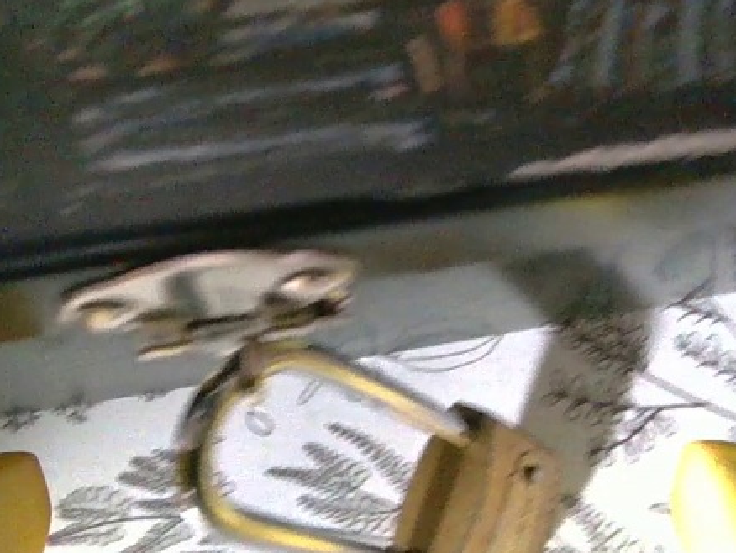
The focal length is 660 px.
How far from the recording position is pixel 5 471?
85 millimetres

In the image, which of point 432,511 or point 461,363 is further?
point 461,363

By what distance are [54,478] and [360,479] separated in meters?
0.06

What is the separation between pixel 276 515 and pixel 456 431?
0.127 feet

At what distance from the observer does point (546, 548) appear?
0.391ft

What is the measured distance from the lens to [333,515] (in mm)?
121

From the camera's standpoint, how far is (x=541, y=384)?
128mm

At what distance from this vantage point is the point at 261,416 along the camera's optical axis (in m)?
0.12

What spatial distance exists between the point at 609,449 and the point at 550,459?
0.058ft

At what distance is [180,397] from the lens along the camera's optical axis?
0.410 ft

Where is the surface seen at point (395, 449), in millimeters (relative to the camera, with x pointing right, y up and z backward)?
(5, -32, -124)

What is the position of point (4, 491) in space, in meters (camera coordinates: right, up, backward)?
(-0.047, -0.028, -0.085)

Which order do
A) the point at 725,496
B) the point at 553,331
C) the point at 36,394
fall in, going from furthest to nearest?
the point at 553,331 → the point at 36,394 → the point at 725,496

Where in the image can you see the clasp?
[207, 294]

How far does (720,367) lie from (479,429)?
0.06 meters

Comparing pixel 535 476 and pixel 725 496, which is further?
pixel 535 476

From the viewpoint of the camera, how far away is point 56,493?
0.12 m

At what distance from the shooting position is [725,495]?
0.279ft
